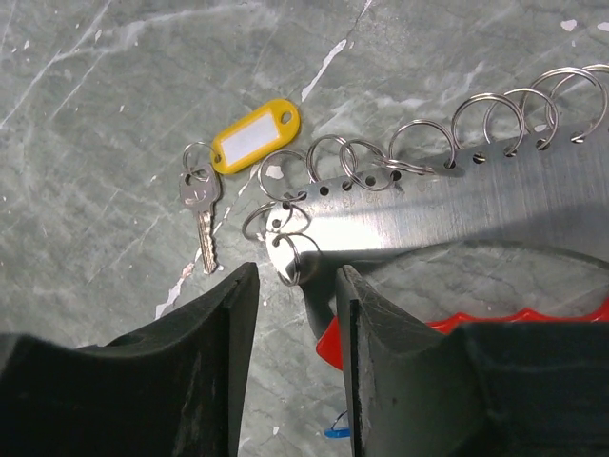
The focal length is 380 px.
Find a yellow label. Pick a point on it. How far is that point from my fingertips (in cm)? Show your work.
Where the fingertips would meet: at (303, 268), depth ≈ 14.9 cm
Yellow label: at (255, 136), depth ≈ 17.0 cm
Ahead = object depth - fingertip depth = 17.0 - 14.9 = 2.1 cm
Right of the fingertips ≈ -2.2 cm
Down from the fingertips ≈ -5.7 cm
Total distance = √(ahead² + right² + down²) = √(2.1² + (-2.2)² + (-5.7)²) = 6.5 cm
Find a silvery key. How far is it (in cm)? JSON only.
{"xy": [202, 214], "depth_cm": 18.5}
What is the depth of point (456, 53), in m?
0.140
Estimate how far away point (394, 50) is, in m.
0.149
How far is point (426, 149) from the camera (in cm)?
14.4
